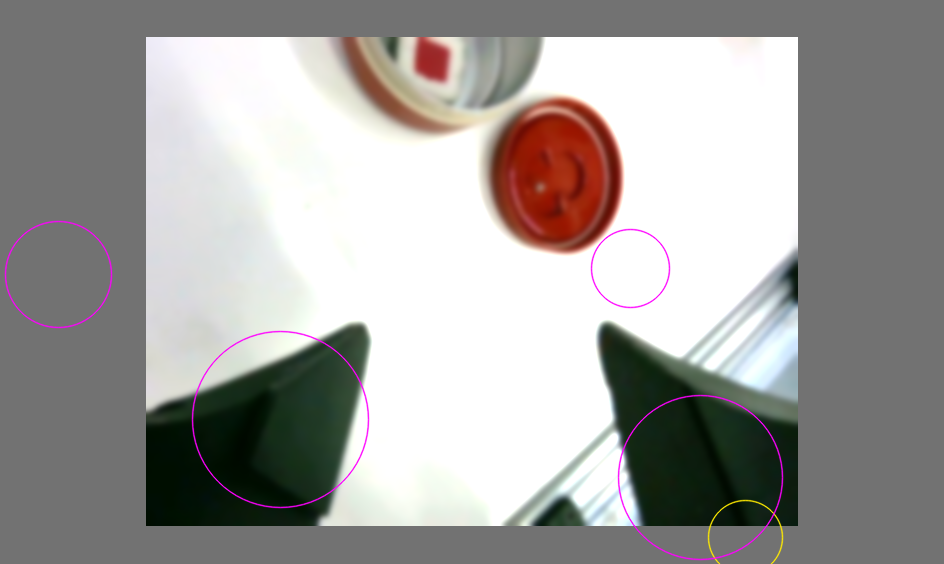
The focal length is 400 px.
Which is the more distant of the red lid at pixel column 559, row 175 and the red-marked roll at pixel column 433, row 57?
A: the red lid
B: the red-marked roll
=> A
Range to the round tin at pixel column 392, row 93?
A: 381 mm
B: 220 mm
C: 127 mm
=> B
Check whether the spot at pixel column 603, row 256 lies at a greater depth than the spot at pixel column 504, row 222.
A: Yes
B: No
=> A
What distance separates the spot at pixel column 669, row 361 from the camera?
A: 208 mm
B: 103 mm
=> B
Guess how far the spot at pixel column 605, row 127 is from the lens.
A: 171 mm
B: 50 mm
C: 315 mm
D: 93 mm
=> C
